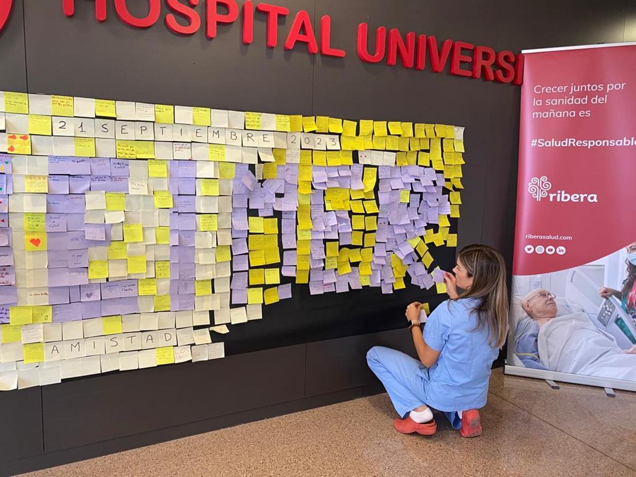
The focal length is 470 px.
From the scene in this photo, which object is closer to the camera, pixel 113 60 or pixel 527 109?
pixel 113 60

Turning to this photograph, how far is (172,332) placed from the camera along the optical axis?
236 cm

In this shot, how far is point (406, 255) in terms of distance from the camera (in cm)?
294

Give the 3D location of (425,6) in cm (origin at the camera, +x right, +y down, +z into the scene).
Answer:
(63, -136, 277)

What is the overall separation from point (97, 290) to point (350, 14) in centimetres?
193

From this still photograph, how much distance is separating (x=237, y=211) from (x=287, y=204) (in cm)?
28

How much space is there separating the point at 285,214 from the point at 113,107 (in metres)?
0.98

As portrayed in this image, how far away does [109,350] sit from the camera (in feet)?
7.31

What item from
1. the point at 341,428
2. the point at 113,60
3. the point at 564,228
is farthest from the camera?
the point at 564,228

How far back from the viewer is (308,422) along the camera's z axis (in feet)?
8.52

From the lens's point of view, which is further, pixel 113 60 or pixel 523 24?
pixel 523 24

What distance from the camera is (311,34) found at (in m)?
2.46

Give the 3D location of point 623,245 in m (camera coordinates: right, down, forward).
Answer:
(1.96, 0.05, 3.03)

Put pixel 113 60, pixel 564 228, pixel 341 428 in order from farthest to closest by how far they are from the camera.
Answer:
1. pixel 564 228
2. pixel 341 428
3. pixel 113 60

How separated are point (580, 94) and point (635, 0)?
39.4 inches

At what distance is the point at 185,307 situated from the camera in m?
2.37

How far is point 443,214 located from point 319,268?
36.7 inches

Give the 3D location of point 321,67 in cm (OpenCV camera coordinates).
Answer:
(2, -92, 254)

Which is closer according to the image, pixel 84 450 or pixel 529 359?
pixel 84 450

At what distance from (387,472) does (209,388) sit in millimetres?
981

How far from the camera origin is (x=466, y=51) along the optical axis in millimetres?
2977

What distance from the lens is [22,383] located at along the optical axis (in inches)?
82.0

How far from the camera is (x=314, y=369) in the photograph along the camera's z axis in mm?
2740
